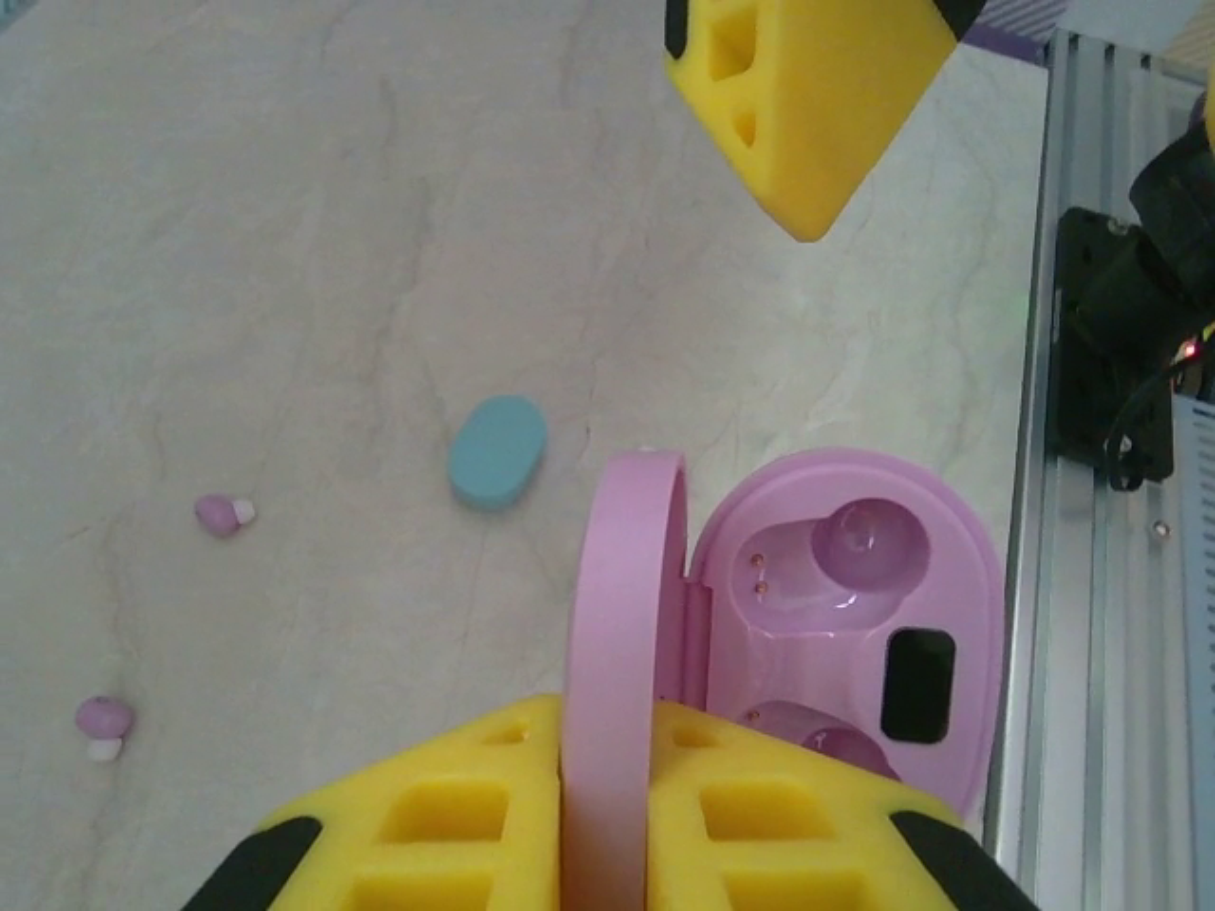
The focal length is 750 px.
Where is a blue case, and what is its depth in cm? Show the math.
Pixel: (498, 452)
Opposite edges: (471, 505), (524, 398)
Size in pixels = sqrt((524 - 471)^2 + (505 - 398)^2) = 119 px
Actual size ≈ 6.1 cm
Depth = focal length * actual size / size in pixels = 750 * 6.1 / 119 = 38.4 cm
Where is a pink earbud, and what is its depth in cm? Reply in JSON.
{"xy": [223, 513], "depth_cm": 35.5}
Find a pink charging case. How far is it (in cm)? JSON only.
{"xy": [893, 570], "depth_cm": 9.7}
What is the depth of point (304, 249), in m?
0.442
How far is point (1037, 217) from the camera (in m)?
0.519
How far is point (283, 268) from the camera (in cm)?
43.5
